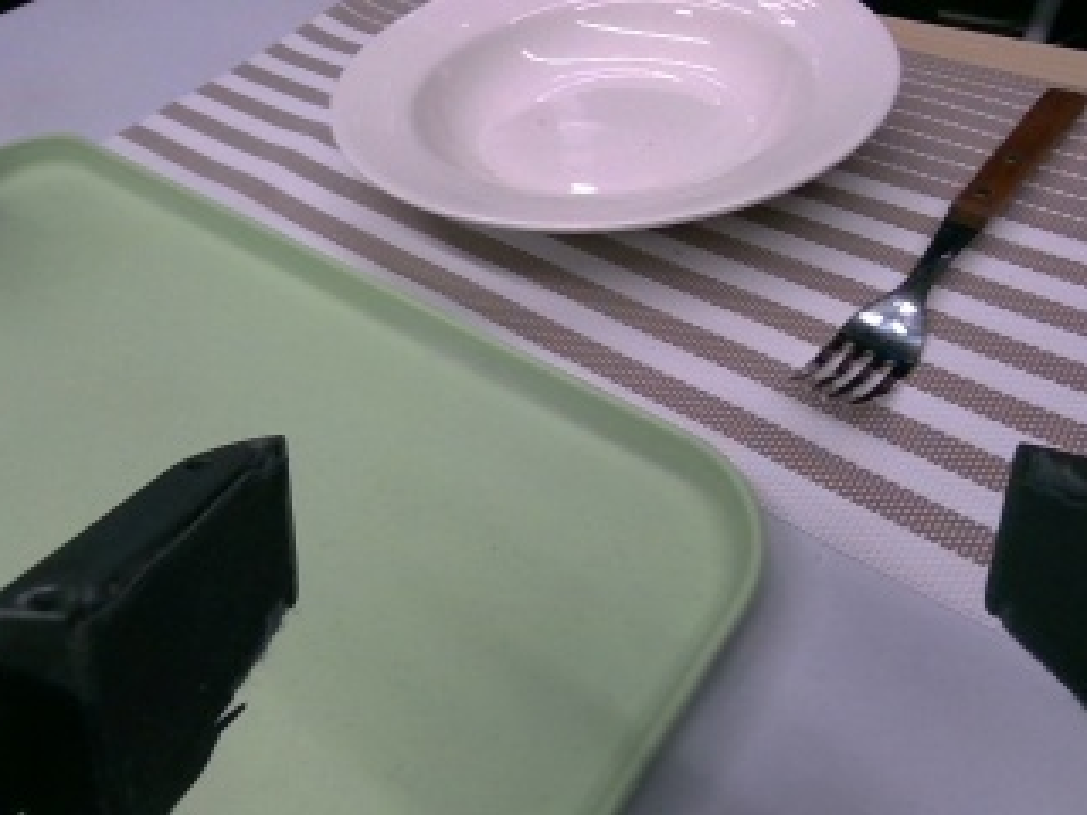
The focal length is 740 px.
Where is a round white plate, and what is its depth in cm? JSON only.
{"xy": [538, 113], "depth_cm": 31.5}
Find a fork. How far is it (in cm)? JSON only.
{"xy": [871, 354], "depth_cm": 21.8}
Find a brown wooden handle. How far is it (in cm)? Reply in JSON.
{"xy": [979, 202], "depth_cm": 24.1}
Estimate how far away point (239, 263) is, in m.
0.274
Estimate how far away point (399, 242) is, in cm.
27.7
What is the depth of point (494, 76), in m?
0.327
